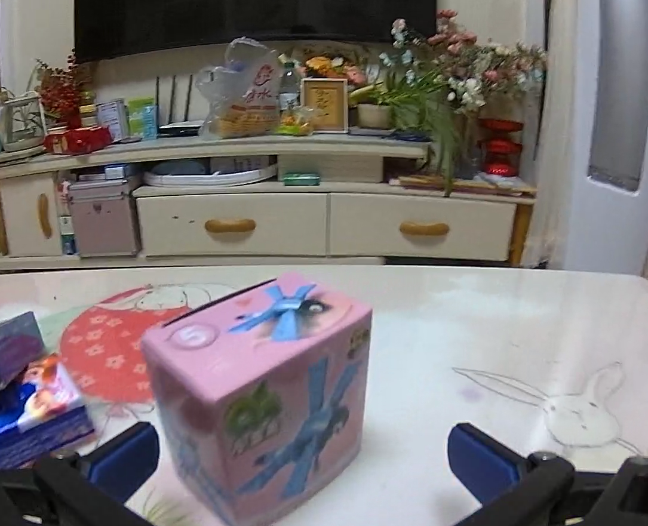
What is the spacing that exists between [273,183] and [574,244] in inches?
32.81

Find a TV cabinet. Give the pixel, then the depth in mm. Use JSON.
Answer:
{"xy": [249, 215], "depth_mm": 1127}

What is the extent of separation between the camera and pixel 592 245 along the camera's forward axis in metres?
1.079

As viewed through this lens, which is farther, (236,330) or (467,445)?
(236,330)

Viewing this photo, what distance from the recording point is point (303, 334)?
126 mm

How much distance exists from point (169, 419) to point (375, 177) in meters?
1.080

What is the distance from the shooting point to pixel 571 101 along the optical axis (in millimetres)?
985

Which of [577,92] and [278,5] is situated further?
[278,5]

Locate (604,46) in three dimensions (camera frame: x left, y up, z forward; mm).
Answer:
(-738, 603, 904)

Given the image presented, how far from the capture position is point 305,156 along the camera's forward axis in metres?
1.132

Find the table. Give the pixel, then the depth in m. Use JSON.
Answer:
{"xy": [518, 334], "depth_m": 0.250}

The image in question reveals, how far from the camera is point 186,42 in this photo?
1191 millimetres

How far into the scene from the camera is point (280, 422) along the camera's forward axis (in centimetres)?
12.1

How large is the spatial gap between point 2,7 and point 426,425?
72.07 inches

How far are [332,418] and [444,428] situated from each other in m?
0.065

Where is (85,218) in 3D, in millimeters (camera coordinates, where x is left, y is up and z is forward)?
(655, 142, 1104)

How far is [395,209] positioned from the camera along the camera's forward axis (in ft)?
3.724

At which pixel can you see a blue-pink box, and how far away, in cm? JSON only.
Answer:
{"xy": [22, 424], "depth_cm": 13.8}

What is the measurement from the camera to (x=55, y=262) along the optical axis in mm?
1165

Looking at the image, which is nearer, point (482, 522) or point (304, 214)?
point (482, 522)
